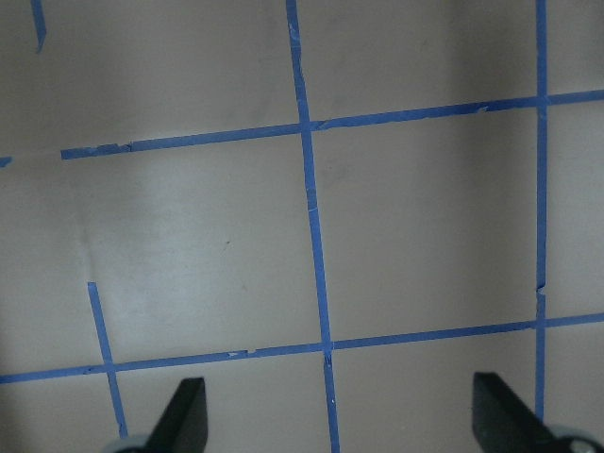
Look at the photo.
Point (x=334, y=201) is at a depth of 45.9 centimetres.
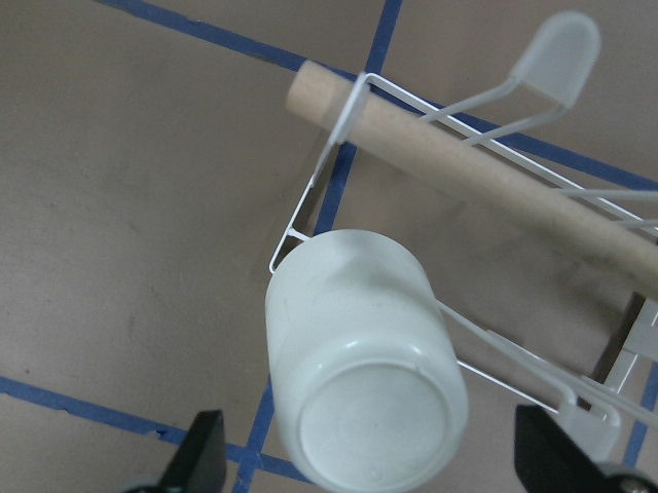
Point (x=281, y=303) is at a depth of 17.6 centimetres.
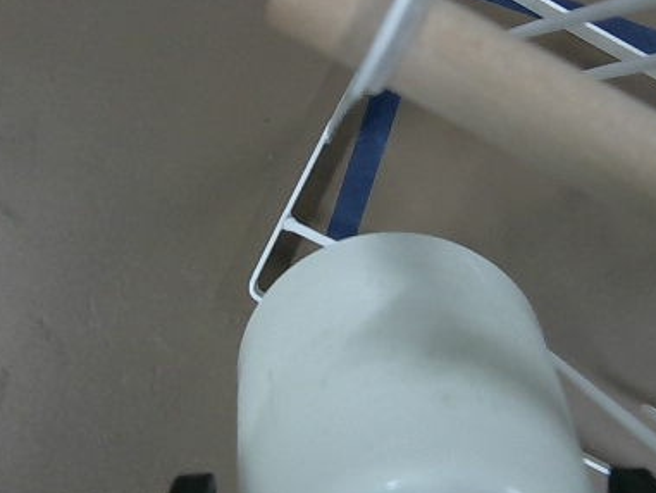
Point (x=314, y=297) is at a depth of 16.6 centimetres.
